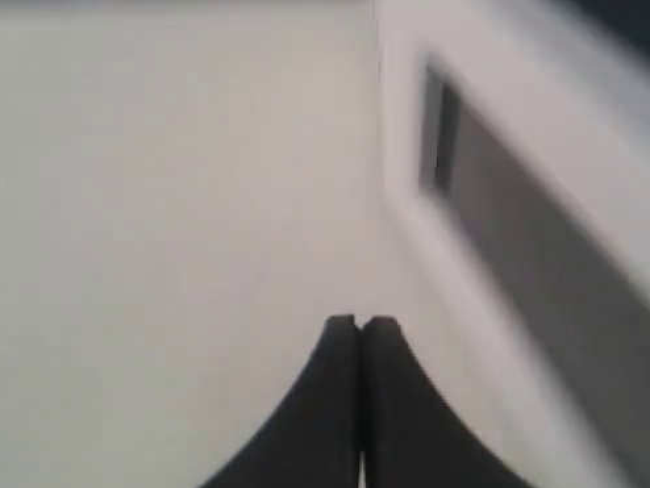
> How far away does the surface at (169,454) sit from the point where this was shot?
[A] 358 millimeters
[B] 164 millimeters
[A] 358 millimeters
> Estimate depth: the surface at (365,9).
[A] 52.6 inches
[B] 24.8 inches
[B] 24.8 inches
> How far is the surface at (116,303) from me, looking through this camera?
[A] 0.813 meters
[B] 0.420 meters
[B] 0.420 meters
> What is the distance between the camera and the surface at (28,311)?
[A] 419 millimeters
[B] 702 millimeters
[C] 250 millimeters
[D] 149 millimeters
[A] 419 millimeters
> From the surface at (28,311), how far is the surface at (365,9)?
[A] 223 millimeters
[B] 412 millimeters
[B] 412 millimeters
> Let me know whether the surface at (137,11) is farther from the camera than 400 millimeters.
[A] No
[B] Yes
[B] Yes
